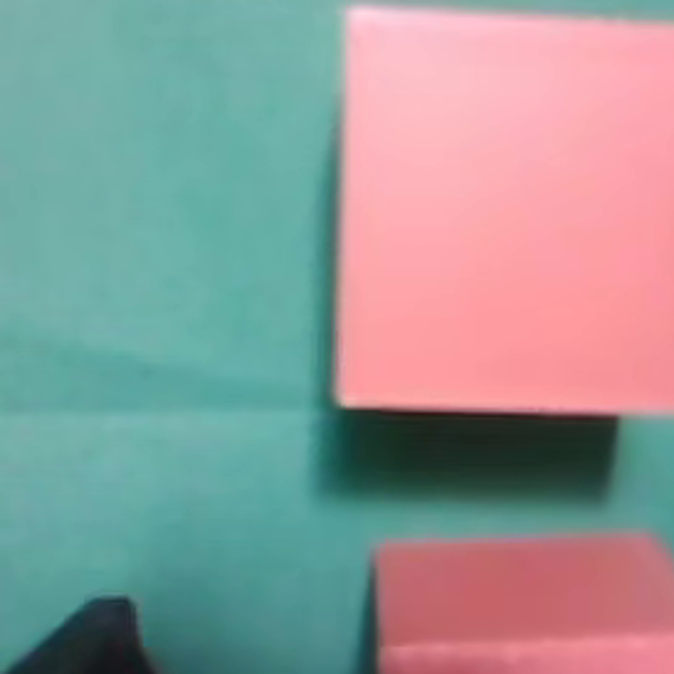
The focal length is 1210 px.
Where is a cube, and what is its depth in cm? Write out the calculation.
Position in the image: (534, 159)
Opposite edges: (520, 412), (542, 17)
Span in the image = √((542 − 520)² + (412 − 17)²) = 396 px
Actual span ≈ 3.0 cm
Distance = focal length × actual span ÷ span in the image = 1210 × 3.0 ÷ 396 = 9.2 cm
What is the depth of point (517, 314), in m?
0.094
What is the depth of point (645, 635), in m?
0.097
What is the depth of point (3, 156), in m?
0.117
